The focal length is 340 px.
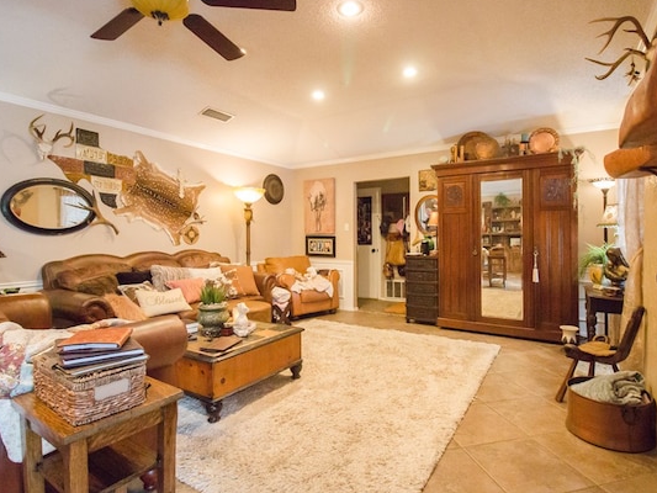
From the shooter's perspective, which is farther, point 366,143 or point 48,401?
point 366,143

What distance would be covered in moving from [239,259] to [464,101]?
153 inches

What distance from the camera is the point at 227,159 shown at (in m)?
5.25

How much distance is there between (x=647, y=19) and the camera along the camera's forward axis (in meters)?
2.30

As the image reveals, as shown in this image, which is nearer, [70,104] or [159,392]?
[159,392]

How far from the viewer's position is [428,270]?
4.58 metres

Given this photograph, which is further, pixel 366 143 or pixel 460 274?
pixel 366 143

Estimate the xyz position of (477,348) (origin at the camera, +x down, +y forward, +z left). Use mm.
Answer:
(1088, 3569, -1602)

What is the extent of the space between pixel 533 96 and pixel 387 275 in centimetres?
392

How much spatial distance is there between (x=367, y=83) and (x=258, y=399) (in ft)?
10.4

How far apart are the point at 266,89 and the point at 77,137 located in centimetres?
206

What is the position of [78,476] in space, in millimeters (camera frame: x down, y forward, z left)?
(666, 1007, 723)

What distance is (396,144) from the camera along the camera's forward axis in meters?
5.14

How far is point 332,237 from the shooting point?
6.04 meters

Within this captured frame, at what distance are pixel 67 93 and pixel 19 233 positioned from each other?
4.65 ft

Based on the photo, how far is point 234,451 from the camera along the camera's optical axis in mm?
1913

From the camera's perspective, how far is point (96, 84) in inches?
130

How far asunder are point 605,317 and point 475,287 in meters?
1.32

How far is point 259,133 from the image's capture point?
4.89 meters

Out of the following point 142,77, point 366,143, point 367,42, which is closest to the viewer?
point 367,42

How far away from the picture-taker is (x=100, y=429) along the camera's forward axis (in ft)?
3.42

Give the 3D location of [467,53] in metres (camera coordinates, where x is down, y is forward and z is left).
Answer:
(-1.70, 2.93, -1.23)

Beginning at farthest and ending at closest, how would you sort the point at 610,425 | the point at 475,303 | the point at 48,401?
1. the point at 475,303
2. the point at 610,425
3. the point at 48,401
